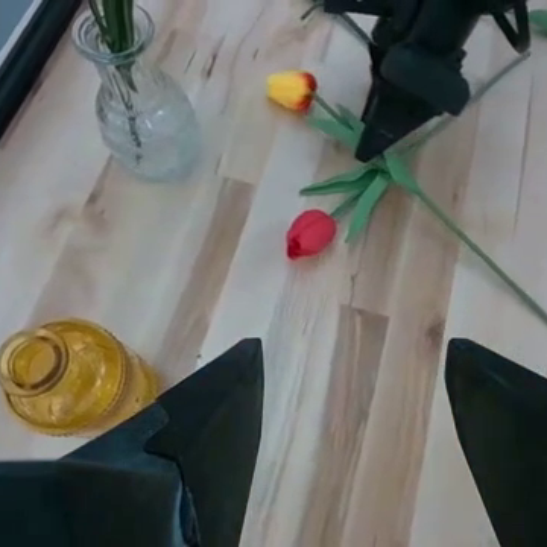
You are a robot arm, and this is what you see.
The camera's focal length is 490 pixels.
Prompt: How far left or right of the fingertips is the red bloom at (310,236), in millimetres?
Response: 11 millimetres to the left

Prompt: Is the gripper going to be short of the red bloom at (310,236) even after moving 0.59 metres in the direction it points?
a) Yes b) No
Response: b

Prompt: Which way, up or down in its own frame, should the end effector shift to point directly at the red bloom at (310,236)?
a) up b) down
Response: b

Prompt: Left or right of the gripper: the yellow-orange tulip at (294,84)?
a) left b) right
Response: a

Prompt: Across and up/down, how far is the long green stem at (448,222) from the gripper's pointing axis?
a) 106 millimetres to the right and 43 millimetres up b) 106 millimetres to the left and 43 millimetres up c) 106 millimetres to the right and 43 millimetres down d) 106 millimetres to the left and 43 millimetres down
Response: c

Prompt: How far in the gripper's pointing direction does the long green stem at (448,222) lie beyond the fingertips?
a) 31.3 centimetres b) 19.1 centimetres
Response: a

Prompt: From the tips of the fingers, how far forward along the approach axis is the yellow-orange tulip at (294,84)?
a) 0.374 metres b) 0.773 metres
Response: a

